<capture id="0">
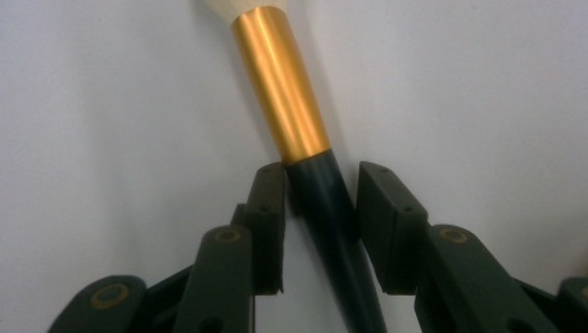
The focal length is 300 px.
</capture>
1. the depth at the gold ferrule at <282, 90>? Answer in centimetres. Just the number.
8.3
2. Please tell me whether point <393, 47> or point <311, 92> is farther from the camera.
point <393, 47>
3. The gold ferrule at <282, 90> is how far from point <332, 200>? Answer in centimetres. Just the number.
3.4
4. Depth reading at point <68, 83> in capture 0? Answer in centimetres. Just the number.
10.7
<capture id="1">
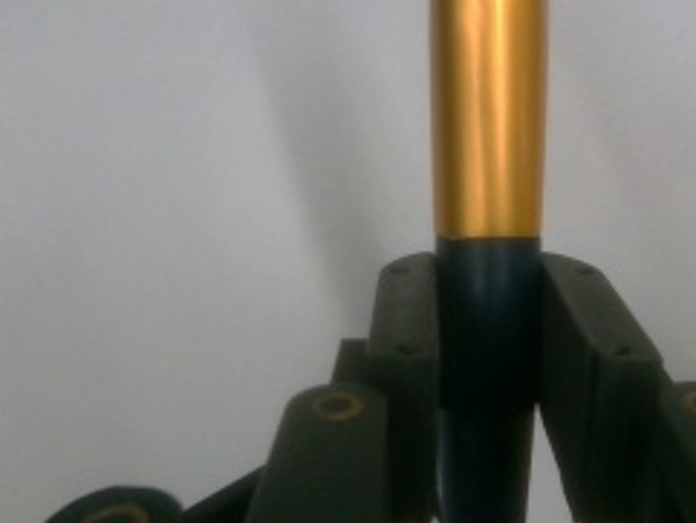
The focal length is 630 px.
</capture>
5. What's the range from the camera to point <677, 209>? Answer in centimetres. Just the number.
17.6
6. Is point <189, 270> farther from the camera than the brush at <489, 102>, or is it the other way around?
point <189, 270>
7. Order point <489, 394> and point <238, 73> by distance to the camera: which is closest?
point <489, 394>
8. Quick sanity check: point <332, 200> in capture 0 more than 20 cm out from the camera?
no
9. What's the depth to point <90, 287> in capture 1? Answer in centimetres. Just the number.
17.7
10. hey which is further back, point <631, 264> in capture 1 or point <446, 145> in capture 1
point <631, 264> in capture 1
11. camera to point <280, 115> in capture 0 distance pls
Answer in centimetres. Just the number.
8.5
